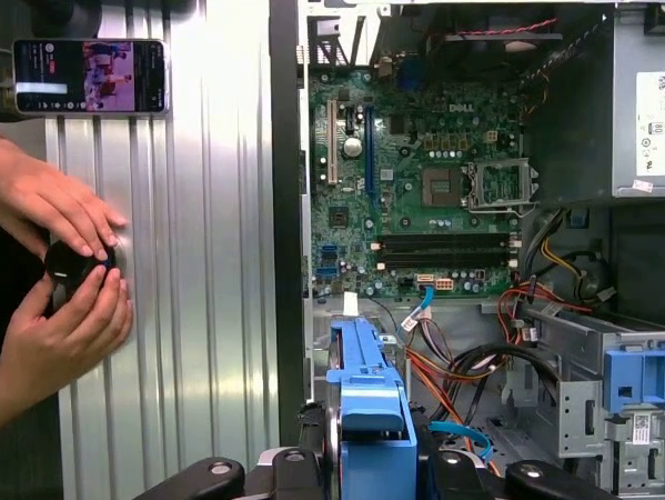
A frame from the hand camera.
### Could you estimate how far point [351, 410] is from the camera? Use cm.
Looks like 12.0 cm.

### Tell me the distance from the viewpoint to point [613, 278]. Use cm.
The camera is 48.1 cm from point [613, 278].

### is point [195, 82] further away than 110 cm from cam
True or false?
False

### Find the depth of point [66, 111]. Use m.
Depth: 0.473 m.

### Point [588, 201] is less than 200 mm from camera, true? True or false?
False

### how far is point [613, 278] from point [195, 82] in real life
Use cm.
approx 50.7 cm

